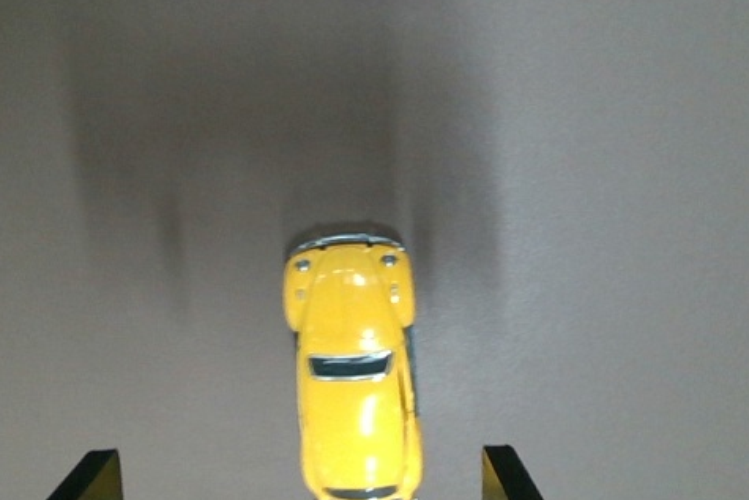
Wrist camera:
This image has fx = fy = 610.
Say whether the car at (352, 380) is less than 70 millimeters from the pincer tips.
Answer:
yes
